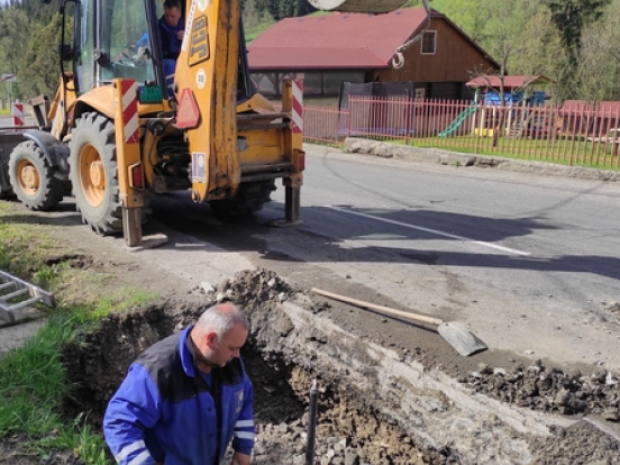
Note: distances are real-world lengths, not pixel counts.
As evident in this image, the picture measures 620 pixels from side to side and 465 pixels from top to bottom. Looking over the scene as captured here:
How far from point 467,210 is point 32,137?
6576 millimetres

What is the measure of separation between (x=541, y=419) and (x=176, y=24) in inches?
228

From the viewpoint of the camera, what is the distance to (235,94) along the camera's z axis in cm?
625

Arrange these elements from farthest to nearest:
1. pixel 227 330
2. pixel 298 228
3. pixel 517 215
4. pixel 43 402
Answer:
pixel 517 215 → pixel 298 228 → pixel 43 402 → pixel 227 330

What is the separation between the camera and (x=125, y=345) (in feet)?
16.1

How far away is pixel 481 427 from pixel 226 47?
13.5 ft

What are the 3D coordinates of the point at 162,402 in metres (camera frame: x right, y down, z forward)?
(-0.68, 0.78, 2.73)

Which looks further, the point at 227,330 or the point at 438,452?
the point at 438,452

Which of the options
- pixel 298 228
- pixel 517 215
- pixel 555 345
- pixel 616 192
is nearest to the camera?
pixel 555 345

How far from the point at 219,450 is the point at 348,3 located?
295 centimetres

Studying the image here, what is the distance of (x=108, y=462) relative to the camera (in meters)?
3.39

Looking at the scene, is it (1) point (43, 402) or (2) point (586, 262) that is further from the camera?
(2) point (586, 262)

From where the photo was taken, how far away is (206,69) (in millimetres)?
6003

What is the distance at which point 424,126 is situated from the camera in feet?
63.1

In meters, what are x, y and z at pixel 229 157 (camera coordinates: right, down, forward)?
(-0.84, -0.78, 6.33)

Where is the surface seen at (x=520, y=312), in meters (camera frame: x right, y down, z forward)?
(1.75, 0.68, 5.26)

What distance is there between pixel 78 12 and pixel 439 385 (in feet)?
22.2

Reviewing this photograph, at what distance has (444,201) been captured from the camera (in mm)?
10563

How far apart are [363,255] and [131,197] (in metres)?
2.65

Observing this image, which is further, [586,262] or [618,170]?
[618,170]

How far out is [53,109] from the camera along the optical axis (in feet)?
30.7

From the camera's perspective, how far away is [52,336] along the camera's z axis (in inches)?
179

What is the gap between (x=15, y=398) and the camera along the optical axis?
12.6 feet
